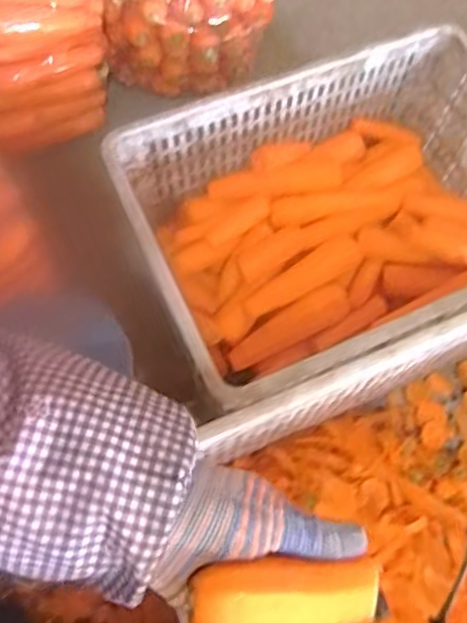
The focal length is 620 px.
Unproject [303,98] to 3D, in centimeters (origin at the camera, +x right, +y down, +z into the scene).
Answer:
(9.0, -27.3, 76.8)

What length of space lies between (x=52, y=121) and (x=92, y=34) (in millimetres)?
148

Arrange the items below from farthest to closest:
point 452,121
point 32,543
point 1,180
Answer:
point 452,121, point 1,180, point 32,543

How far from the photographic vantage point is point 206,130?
0.74m

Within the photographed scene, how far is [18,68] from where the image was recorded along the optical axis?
2.617ft

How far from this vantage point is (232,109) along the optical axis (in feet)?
2.38

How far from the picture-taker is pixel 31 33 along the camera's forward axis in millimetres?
757

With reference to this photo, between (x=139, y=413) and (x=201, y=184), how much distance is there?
0.55 metres

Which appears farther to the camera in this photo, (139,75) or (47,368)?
(139,75)

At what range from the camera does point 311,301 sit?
2.657 ft

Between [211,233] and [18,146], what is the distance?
330 millimetres

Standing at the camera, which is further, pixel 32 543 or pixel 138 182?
pixel 138 182

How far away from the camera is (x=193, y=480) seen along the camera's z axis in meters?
0.34

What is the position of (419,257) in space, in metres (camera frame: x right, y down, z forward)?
(0.247, -0.073, 0.815)

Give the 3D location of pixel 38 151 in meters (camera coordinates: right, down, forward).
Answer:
(-0.289, -0.240, 0.921)

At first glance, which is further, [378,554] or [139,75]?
[139,75]

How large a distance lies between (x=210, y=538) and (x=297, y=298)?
0.50 meters

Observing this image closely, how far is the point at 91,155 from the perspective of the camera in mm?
935

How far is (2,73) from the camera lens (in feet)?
2.63

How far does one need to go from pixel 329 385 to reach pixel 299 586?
0.874 feet

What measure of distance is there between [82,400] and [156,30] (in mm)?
639

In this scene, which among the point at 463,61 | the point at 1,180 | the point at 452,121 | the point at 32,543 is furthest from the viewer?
the point at 452,121

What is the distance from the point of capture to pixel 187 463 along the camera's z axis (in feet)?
1.10
